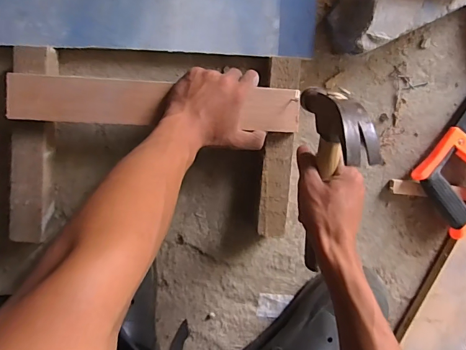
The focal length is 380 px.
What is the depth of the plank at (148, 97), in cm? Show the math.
Edge pixels: (6, 95), (298, 112)
Real size ≈ 36.9 cm
Size in pixels = √((298 − 6)² + (112 − 95)²) = 292 px
Depth = focal length × real size / size in pixels = 380 × 36.9 / 292 = 48.0 cm
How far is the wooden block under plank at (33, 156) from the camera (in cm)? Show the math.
Edge pixels: (35, 48), (31, 243)
Real size ≈ 25.7 cm
Size in pixels = √((35 − 31)² + (243 − 48)²) = 195 px
Depth = focal length × real size / size in pixels = 380 × 25.7 / 195 = 50.1 cm
